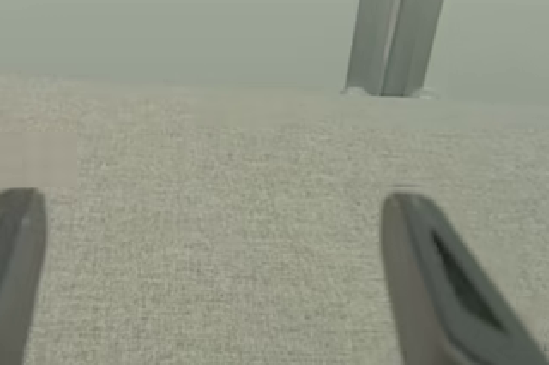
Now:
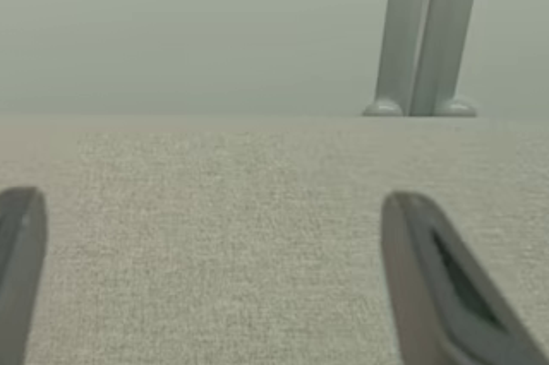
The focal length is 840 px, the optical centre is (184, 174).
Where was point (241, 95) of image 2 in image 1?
[214, 76]
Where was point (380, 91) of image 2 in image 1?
[351, 75]
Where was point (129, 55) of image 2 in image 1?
[105, 31]
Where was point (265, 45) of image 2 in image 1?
[239, 27]
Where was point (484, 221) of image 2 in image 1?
[433, 188]
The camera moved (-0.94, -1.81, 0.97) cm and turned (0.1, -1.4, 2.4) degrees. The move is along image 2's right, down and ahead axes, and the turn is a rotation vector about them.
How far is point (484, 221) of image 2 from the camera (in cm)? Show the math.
In image 1: (433, 188)
Lens distortion: small
Without the rotation = (433, 188) rotated by (-0.1, 1.4, -2.4) degrees = (456, 179)
Shift in y = 179 - 221 = -42 px
Pixels from centre = 179 - 174 = 5 px
Depth = (focal length * move down - pixels from centre * move ahead) / shift = (840 * (-1.81) - 5 * 0.97) / (-42) = (-1520.4 - 4.85) / (-42) = -1525.25 / (-42) = 36.3 cm
